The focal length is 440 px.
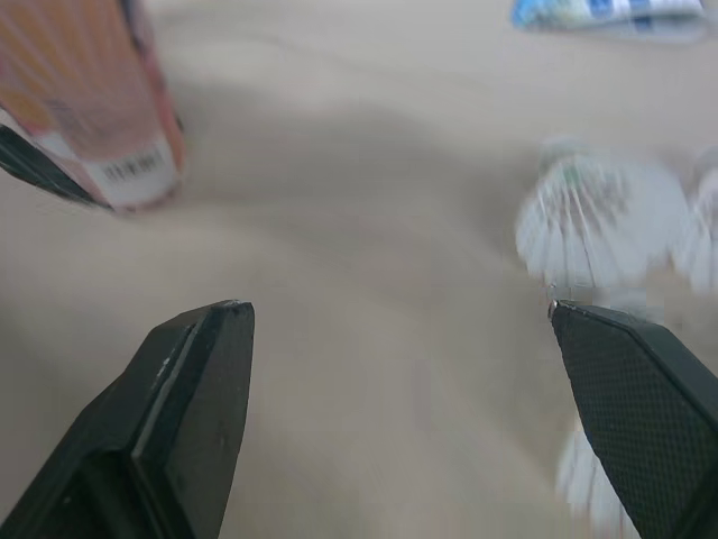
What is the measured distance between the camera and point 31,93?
164 mm

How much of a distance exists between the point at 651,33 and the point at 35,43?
0.364m

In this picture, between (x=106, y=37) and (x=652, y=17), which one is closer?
(x=106, y=37)

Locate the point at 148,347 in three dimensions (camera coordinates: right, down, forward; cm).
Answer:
(-3.4, 1.2, 7.0)

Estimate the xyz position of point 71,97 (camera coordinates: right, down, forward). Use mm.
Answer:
(-115, -69, 171)

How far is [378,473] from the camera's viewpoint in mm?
142

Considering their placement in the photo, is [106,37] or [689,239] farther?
[689,239]

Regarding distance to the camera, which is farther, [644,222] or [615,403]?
[644,222]

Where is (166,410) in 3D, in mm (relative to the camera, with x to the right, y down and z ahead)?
(-26, 18, 58)

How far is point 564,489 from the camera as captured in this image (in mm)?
134

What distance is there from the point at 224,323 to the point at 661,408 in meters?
0.072

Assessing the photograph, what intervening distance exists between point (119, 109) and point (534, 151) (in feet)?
0.664

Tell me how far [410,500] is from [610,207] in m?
0.142

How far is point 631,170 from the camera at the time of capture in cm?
18.9

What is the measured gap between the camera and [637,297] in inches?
7.19

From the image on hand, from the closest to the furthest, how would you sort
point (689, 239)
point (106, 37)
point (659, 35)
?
point (106, 37) → point (689, 239) → point (659, 35)

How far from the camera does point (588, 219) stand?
0.611 ft

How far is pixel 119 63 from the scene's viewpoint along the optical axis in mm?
173

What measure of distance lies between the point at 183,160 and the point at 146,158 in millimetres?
28

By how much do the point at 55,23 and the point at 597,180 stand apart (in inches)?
8.43

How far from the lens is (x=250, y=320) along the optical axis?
0.099 m

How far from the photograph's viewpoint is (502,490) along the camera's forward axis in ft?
0.451

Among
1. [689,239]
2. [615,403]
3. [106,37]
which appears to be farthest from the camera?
[689,239]
